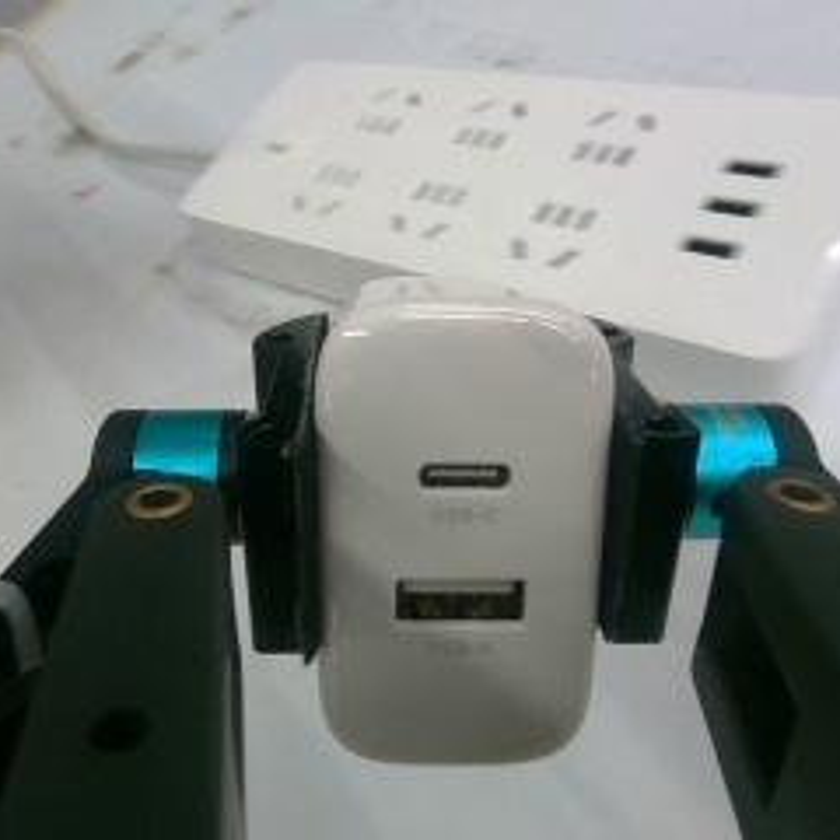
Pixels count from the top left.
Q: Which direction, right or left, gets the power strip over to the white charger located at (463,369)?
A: left
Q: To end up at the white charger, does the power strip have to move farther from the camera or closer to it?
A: closer
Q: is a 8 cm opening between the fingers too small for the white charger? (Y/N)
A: N
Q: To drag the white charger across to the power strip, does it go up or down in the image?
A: up
